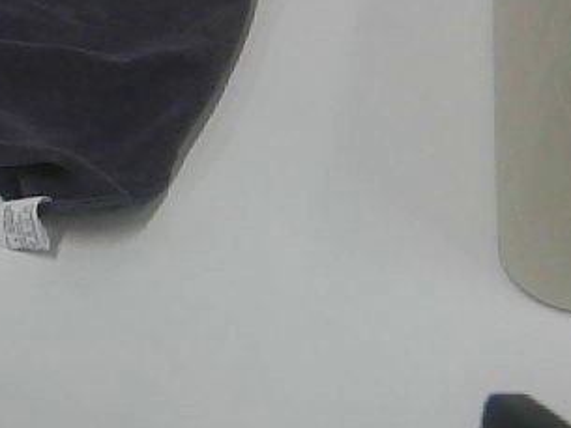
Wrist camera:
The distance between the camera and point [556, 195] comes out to 39.5 cm.
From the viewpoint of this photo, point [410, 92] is 52.0 cm away.
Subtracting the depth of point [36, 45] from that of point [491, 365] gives -7.9 cm.
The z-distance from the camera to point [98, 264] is 42.1 cm.
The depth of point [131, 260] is 42.4 cm.
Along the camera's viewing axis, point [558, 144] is 38.4 cm out.
